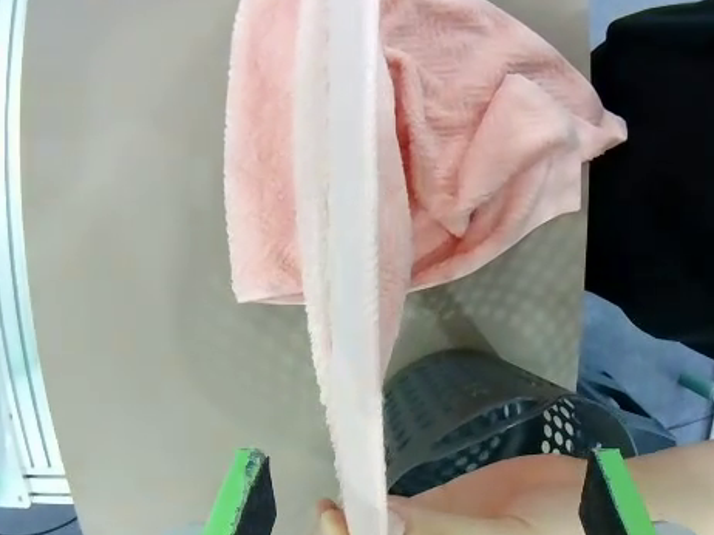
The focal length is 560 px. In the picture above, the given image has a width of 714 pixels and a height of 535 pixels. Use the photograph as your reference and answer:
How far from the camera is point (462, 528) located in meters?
0.173

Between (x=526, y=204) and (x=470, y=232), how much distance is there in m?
0.065

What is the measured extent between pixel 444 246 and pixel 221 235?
21.5cm

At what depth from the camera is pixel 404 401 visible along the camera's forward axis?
487mm

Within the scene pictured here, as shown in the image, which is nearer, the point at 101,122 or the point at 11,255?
the point at 101,122

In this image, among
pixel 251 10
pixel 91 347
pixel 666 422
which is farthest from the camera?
pixel 666 422

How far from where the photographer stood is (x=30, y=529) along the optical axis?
5.073 ft

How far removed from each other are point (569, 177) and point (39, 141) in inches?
21.70

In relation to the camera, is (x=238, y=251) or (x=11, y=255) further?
(x=11, y=255)

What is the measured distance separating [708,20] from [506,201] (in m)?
0.289

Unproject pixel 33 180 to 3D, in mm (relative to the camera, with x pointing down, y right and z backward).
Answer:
(-93, -326, -494)

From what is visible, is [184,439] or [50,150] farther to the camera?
[184,439]

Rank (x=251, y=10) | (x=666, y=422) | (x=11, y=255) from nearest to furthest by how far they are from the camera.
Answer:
(x=251, y=10), (x=11, y=255), (x=666, y=422)

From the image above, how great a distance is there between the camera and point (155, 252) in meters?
0.523

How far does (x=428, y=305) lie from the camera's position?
0.567 metres

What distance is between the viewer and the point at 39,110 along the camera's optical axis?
1.590ft

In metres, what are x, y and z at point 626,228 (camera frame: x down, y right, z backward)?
(-0.049, 0.301, -0.576)

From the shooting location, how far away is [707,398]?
161.8cm

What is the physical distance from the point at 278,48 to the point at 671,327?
1.639 feet

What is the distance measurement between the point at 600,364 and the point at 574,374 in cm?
117.7

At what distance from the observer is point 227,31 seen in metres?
0.501

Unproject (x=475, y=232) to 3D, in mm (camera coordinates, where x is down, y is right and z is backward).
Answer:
(-34, 113, -528)

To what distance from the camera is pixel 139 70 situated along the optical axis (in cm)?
49.4
